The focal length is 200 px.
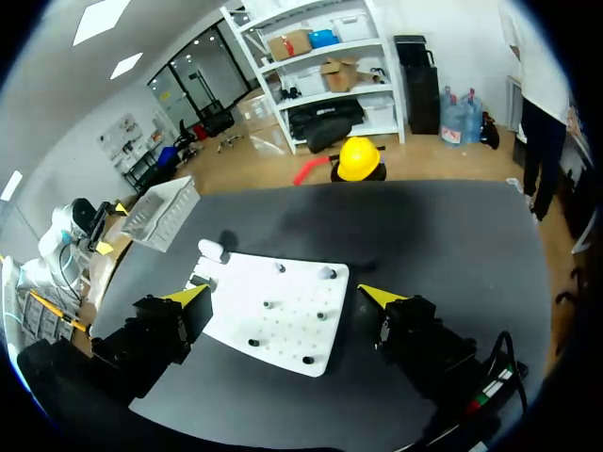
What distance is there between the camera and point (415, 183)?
0.321 metres

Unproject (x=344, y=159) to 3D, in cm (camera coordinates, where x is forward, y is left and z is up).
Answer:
(97.8, -28.0, 30.9)

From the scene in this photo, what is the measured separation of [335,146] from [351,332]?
190.4 cm

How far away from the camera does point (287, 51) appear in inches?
46.58

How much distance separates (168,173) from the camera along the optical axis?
91.07 inches

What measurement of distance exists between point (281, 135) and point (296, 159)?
0.313m

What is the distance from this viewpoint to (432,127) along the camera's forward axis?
4.643 feet

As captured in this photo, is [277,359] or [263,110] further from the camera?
[263,110]

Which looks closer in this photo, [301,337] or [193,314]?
[193,314]

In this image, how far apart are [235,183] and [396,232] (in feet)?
6.858

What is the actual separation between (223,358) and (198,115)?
3.888m

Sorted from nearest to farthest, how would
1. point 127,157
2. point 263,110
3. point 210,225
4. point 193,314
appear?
point 193,314 → point 210,225 → point 263,110 → point 127,157

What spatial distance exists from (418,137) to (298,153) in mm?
1293

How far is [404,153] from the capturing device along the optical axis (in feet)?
4.799

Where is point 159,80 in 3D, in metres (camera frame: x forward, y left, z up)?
(3.173, 3.177, 3.381)

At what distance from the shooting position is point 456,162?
1.176 meters

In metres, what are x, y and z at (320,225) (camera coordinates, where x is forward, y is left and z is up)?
(0.345, -0.053, -0.011)

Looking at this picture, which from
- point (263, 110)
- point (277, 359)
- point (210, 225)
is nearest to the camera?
point (277, 359)

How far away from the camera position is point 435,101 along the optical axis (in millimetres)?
1208

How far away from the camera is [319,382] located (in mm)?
179

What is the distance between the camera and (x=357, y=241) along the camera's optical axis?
0.296 m

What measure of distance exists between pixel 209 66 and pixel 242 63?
0.874 meters

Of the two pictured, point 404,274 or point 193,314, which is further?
point 404,274
